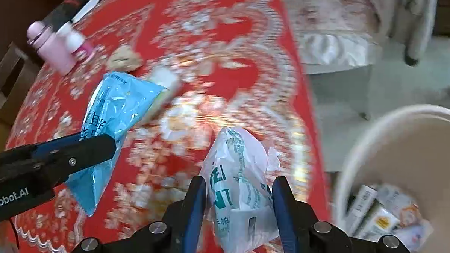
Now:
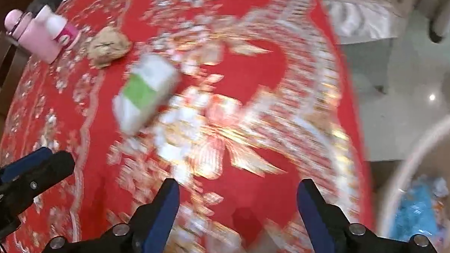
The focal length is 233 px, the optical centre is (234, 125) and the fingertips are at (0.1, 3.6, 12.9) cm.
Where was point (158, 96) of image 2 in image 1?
[165, 97]
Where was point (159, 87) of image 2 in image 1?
[166, 90]
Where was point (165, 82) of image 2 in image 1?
[171, 87]
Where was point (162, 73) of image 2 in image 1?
[169, 80]
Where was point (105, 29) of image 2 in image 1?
[122, 48]
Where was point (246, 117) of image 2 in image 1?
[228, 109]
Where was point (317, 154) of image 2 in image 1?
[278, 130]
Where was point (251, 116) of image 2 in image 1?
[231, 108]
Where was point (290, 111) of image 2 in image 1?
[258, 103]
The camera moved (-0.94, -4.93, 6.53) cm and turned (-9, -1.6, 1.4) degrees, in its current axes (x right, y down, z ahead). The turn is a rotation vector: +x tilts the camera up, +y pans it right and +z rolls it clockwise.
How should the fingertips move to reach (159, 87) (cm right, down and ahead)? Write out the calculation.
Match in image 1: (166, 90)
Lens distortion: small
Corrected for the turn = (166, 90) rotated by (9, 1.6, -1.4) degrees = (169, 53)
Disparity in y = 53 - 87 = -34 px
Pixels from centre = 53 - 125 = -72 px
Depth = (focal length * move down - pixels from centre * move ahead) / disparity = (233 * (-4.93) - (-72) * 6.53) / (-34) = (-1148.69 - (-470.16)) / (-34) = -678.53 / (-34) = 20.0 cm
Right of the camera ≈ -6.8 cm
Down from the camera ≈ -3.4 cm
Offset = (right, down, depth) - fingertips = (-6.8, -3.4, 20.0) - (0.1, 3.6, 12.9) = (-6.9, -7.0, 7.1) cm
Is that point where the fingertips would close? no
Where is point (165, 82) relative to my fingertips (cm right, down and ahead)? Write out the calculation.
Match in image 1: (171, 87)
Lens distortion: small
Corrected for the turn = (171, 87) rotated by (9, 1.6, -1.4) degrees = (174, 50)
Disparity in y = 50 - 82 = -32 px
Pixels from centre = 50 - 125 = -75 px
Depth = (focal length * move down - pixels from centre * move ahead) / disparity = (233 * (-4.93) - (-75) * 6.53) / (-32) = (-1148.69 - (-489.75)) / (-32) = -658.94 / (-32) = 20.6 cm
Right of the camera ≈ -6.4 cm
Down from the camera ≈ -3.9 cm
Offset = (right, down, depth) - fingertips = (-6.4, -3.9, 20.6) - (0.1, 3.6, 12.9) = (-6.5, -7.5, 7.7) cm
Is that point where the fingertips would close? no
